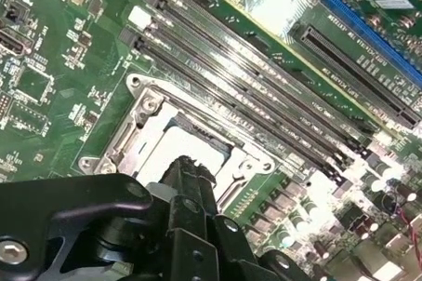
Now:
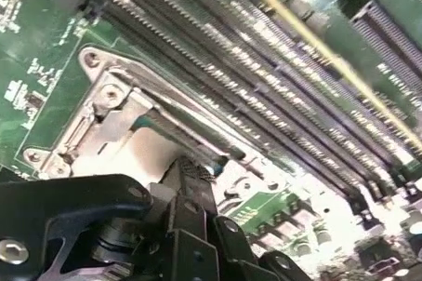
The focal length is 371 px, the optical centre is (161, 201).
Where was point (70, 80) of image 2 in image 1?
[118, 99]
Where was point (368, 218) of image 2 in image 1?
[339, 179]
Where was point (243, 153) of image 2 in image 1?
[243, 142]
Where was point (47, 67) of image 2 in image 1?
[102, 91]
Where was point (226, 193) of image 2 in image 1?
[233, 176]
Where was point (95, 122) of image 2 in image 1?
[136, 128]
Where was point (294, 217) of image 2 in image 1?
[286, 189]
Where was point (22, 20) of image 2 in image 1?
[87, 60]
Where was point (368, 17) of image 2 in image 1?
[310, 36]
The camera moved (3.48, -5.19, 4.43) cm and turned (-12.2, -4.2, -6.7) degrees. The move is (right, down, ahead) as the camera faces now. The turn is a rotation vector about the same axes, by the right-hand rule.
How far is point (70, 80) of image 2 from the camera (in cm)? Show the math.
Same point in image 1: (118, 99)
Lens distortion: small
With the camera's turn undone = (118, 99) rotated by (12.2, 4.2, 6.7) degrees = (161, 5)
Disparity in x = 161 - 70 = 91 px
Pixels from centre = 161 - 161 = 0 px
Depth = (focal length * move right - pixels from centre * move ahead) / disparity = (371 * 3.48 - 0 * 4.43) / 91 = (1291.08 - 0) / 91 = 1291.08 / 91 = 14.2 cm
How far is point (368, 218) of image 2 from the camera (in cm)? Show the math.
Same point in image 1: (339, 179)
Lens distortion: small
With the camera's turn undone = (339, 179) rotated by (12.2, 4.2, 6.7) degrees = (386, 120)
Disparity in y = 120 - 218 = -98 px
Pixels from centre = 120 - 201 = -81 px
Depth = (focal length * move down - pixels from centre * move ahead) / disparity = (371 * (-5.19) - (-81) * 4.43) / (-98) = (-1925.49 - (-358.83)) / (-98) = -1566.66 / (-98) = 16.0 cm
